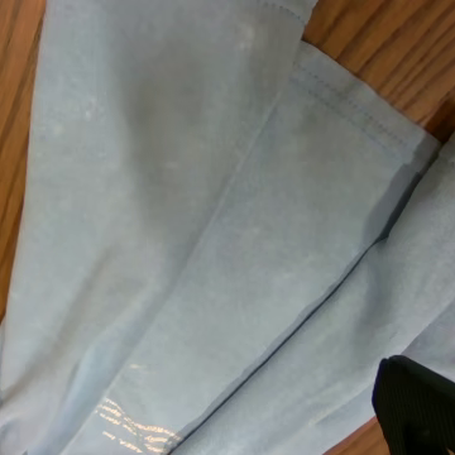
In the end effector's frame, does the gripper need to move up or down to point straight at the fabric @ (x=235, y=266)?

down

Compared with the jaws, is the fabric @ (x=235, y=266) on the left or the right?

right

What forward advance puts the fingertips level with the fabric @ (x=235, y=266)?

11.2 centimetres

